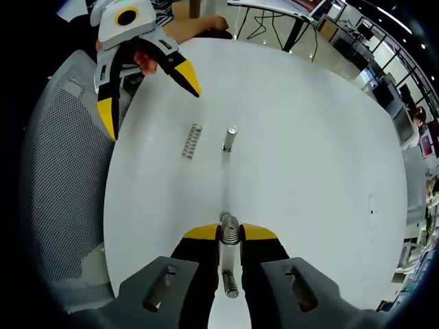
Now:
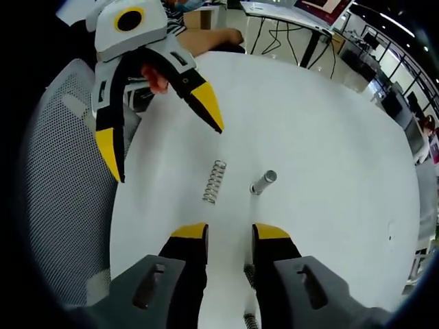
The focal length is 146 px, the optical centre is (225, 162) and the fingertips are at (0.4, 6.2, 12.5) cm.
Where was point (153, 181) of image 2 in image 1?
[142, 145]
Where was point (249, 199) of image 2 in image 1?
[221, 155]
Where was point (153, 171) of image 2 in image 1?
[143, 137]
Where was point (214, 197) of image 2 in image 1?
[191, 153]
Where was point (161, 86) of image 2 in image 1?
[151, 67]
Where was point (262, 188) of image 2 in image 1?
[231, 145]
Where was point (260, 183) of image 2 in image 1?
[228, 139]
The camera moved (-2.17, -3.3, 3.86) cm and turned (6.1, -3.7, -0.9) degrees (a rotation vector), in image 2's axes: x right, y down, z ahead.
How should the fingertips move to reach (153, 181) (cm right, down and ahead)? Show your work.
Match in image 1: (142, 145)
Lens distortion: too large to triangulate
Depth: about 17.7 cm
Right of the camera: about -9.6 cm
Down from the camera: about 2.6 cm
Offset = (right, down, depth) - fingertips = (-9.6, 2.6, 17.7) - (0.4, 6.2, 12.5) = (-10.0, -3.6, 5.2) cm
Between the fingers? no
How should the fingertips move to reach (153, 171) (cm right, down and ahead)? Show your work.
Match in image 1: (143, 137)
Lens distortion: too large to triangulate
Depth: about 18.3 cm
Right of the camera: about -9.9 cm
Down from the camera: about 1.3 cm
Offset = (right, down, depth) - fingertips = (-9.9, 1.3, 18.3) - (0.4, 6.2, 12.5) = (-10.3, -4.9, 5.8) cm
Between the fingers? no
